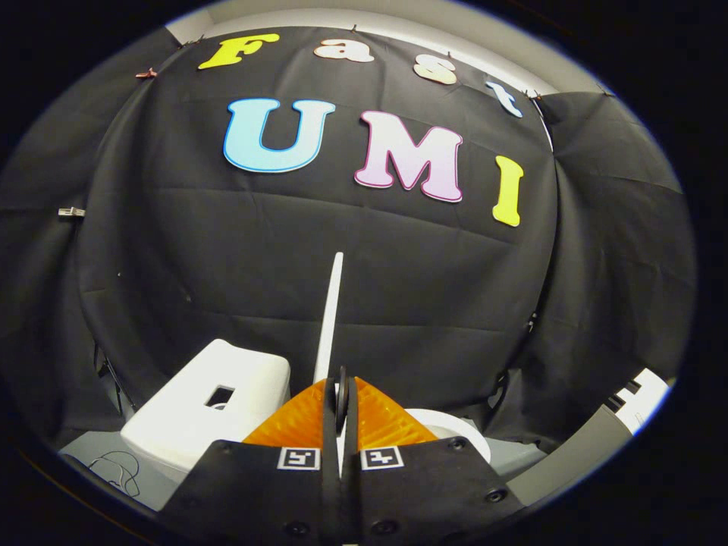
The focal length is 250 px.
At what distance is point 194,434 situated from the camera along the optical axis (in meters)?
0.189

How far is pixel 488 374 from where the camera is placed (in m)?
0.965

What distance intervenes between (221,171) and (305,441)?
0.760 metres

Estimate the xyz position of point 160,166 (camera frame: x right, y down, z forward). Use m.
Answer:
(-0.619, -0.398, 0.507)

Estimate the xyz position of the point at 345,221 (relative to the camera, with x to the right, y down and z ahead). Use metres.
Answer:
(-0.051, -0.171, 0.697)

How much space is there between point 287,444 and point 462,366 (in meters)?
1.011

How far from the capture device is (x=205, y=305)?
63.3cm

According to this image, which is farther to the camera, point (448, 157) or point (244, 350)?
point (448, 157)

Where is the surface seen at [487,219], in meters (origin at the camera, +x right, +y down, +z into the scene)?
(0.445, -0.222, 0.800)

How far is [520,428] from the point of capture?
0.814 m

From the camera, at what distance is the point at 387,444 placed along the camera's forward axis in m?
0.073

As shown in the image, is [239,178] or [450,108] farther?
[450,108]

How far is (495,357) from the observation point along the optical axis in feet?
3.100

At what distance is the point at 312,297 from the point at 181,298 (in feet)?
1.366

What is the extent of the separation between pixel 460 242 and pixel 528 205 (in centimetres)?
42.3

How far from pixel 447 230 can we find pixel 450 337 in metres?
0.437

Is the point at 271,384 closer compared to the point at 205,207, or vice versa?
the point at 271,384

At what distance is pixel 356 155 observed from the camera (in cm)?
66.8

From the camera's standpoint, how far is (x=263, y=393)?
33.9 centimetres

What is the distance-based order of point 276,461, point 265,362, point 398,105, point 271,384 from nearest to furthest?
point 276,461, point 271,384, point 265,362, point 398,105

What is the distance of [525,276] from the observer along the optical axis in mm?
891

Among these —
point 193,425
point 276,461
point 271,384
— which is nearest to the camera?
point 276,461

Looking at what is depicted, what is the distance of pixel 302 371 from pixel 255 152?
808 millimetres
